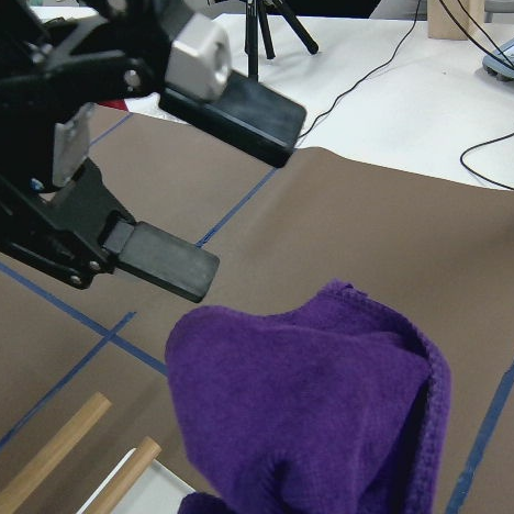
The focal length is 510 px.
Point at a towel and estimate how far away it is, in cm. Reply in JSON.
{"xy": [321, 421], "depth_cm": 15.2}
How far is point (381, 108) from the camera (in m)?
1.02
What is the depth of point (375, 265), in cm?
58.7
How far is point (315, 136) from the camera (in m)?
1.00
